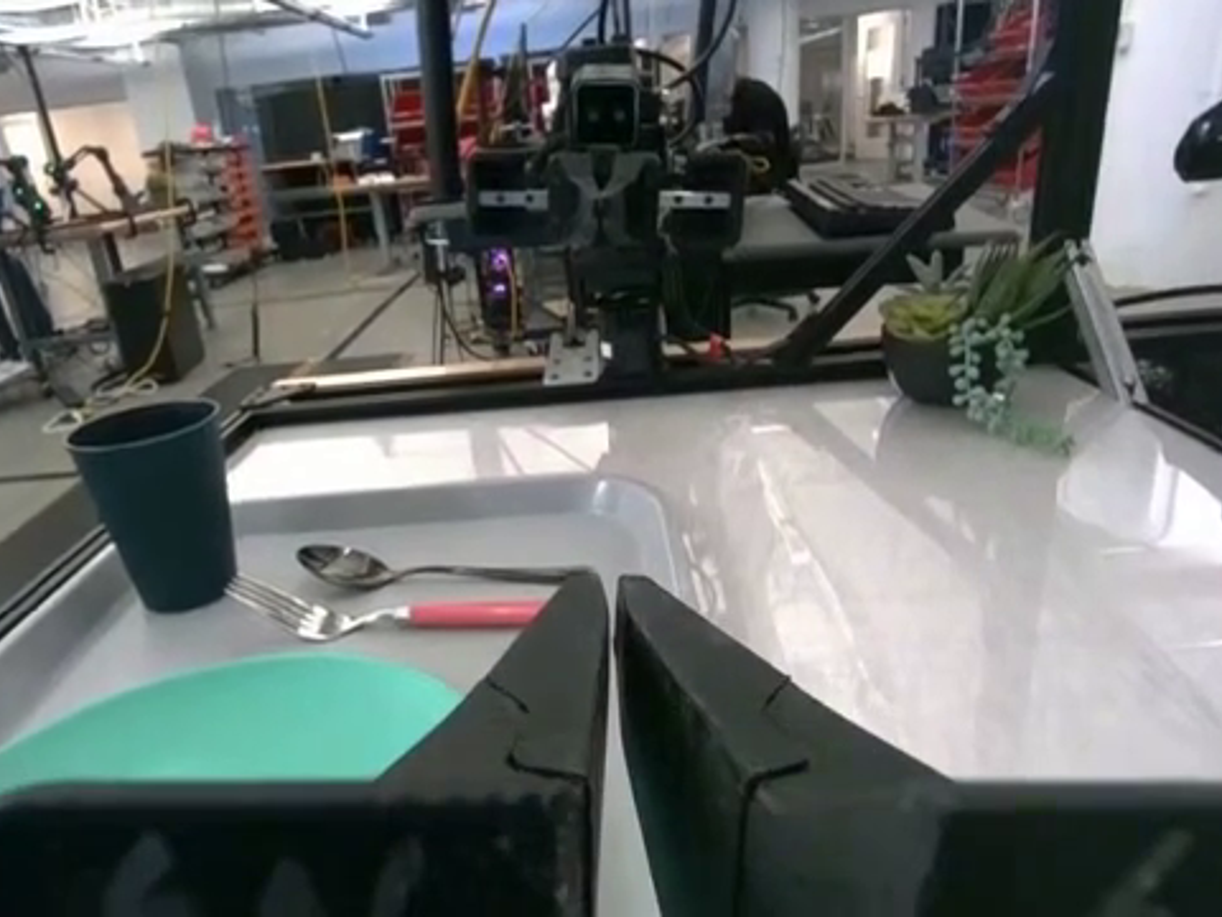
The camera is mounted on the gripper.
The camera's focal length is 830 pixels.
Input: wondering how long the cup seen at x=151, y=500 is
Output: About 11.7 cm
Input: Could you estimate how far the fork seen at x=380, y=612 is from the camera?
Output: About 41.2 cm
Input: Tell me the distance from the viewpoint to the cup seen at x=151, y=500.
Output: About 43.2 cm
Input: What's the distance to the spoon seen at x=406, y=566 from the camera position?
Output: About 46.5 cm
